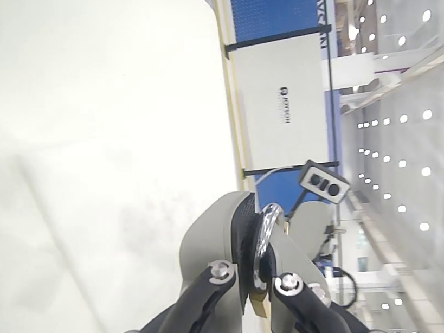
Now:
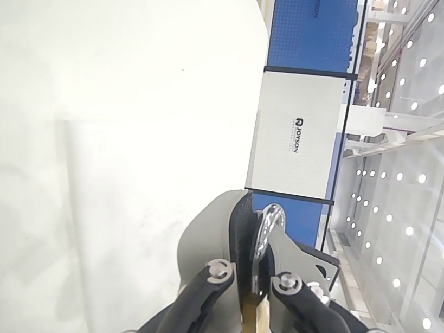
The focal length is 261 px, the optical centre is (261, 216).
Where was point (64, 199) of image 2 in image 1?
[40, 223]
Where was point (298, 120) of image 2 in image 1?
[283, 89]
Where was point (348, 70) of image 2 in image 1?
[321, 23]
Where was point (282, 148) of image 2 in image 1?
[273, 122]
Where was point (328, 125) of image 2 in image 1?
[314, 86]
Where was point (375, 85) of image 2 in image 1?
[357, 31]
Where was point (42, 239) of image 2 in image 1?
[31, 262]
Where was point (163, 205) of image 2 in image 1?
[145, 207]
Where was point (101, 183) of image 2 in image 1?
[72, 201]
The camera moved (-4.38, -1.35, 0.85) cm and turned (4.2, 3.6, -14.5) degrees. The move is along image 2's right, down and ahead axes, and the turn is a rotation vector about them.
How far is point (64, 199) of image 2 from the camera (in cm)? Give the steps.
In image 1: (40, 223)
Lens distortion: too large to triangulate
Estimated depth: about 17.3 cm
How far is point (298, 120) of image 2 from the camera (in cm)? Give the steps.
In image 1: (283, 89)
Lens distortion: small
Corrected for the turn = (283, 89) rotated by (-4.2, -3.6, 14.5) degrees = (294, 120)
Shift in x = 294 - 298 = -4 px, too small to triangulate
Estimated depth: about 294.5 cm
